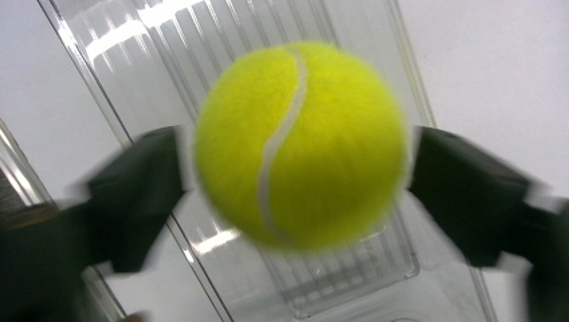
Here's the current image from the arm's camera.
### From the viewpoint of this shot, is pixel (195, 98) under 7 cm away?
no

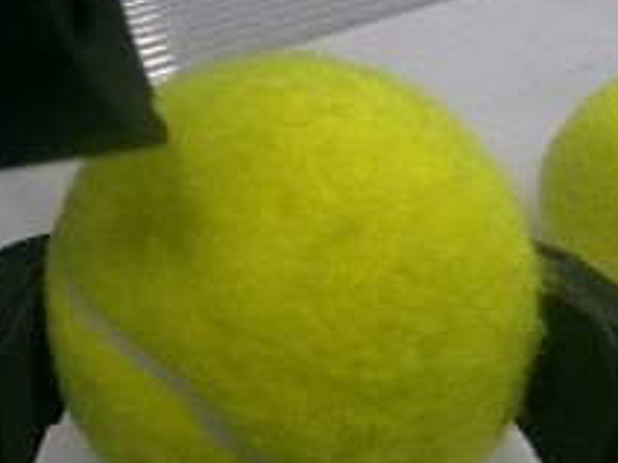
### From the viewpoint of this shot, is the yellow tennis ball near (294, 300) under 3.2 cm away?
no

